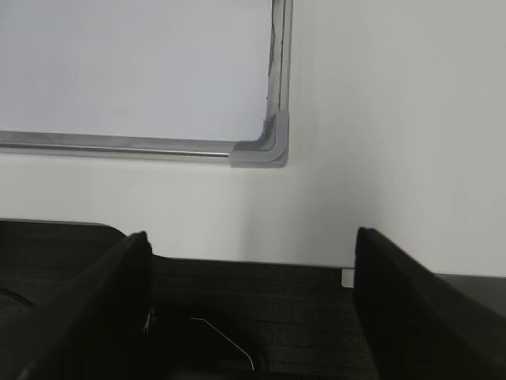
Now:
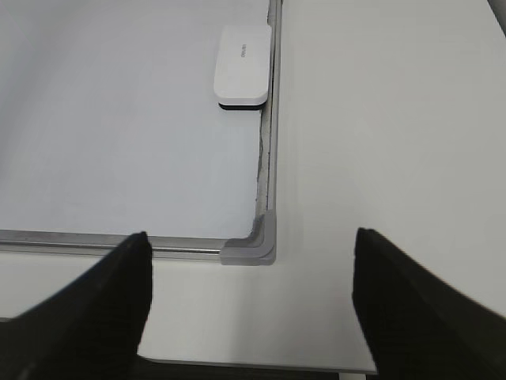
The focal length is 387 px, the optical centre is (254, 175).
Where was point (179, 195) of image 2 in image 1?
[182, 93]
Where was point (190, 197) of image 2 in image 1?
[194, 95]
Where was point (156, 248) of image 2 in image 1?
[162, 150]
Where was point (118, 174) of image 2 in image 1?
[114, 68]
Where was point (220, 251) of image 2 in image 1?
[229, 154]
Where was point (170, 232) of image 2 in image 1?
[175, 133]
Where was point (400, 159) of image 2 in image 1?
[432, 48]
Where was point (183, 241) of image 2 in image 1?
[190, 143]
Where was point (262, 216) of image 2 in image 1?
[274, 117]
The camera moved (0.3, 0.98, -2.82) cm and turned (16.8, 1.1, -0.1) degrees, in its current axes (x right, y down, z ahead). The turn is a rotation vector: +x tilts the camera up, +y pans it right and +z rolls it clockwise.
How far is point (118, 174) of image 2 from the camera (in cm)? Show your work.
Match in image 1: (114, 68)
Lens distortion: small
Corrected for the turn = (114, 68) rotated by (-16.8, -1.1, 0.1) degrees = (111, 184)
Parallax in y = 184 - 174 = 10 px
Pixels from centre = 184 - 175 = 9 px
Depth = (focal length * move down - pixels from centre * move ahead) / parallax = (387 * 0.98 - 9 * (-2.82)) / 10 = (379.26 - (-25.38)) / 10 = 404.64 / 10 = 40.5 cm
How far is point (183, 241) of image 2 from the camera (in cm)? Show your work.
Match in image 1: (190, 143)
Lens distortion: small
Corrected for the turn = (190, 143) rotated by (-16.8, -1.1, 0.1) degrees = (181, 258)
Parallax in y = 258 - 241 = 17 px
Pixels from centre = 258 - 175 = 83 px
Depth = (focal length * move down - pixels from centre * move ahead) / parallax = (387 * 0.98 - 83 * (-2.82)) / 17 = (379.26 - (-234.06)) / 17 = 613.32 / 17 = 36.1 cm
